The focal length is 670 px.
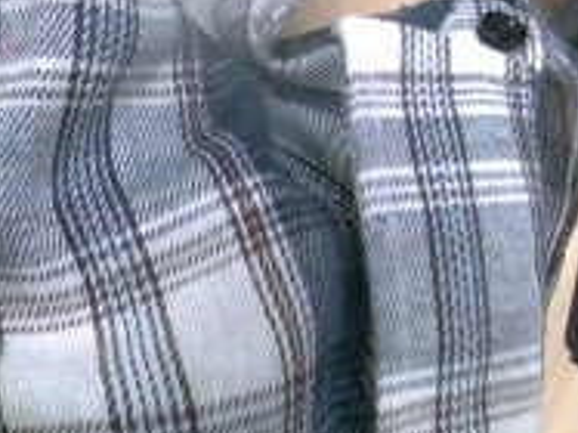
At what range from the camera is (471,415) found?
5.20 inches

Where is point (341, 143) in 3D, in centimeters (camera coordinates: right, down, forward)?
(1.1, -1.6, 15.3)

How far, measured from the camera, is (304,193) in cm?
13.3

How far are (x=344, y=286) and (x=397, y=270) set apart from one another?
0.033ft

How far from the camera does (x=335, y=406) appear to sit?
12.6cm

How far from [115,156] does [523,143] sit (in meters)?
0.08

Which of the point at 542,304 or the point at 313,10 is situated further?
the point at 313,10

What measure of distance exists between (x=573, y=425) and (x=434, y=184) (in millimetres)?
150

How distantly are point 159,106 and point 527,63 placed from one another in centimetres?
8.0

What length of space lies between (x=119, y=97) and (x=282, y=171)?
3.4cm

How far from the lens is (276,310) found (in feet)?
0.38

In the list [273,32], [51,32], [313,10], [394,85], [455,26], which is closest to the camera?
[51,32]

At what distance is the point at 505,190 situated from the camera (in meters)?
0.14

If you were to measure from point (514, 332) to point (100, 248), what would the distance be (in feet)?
0.26

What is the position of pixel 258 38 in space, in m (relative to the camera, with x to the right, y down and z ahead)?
(-0.008, -0.046, 0.170)

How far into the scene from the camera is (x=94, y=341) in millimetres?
109

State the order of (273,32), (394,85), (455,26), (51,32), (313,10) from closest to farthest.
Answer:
1. (51,32)
2. (394,85)
3. (455,26)
4. (273,32)
5. (313,10)

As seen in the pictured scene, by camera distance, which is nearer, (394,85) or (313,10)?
(394,85)

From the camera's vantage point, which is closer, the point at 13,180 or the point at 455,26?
the point at 13,180

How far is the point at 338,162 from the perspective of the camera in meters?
0.15

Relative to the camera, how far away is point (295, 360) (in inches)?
4.47

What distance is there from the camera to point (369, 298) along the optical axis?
0.13 m

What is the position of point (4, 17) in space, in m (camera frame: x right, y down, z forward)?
(-0.049, -0.035, 0.109)
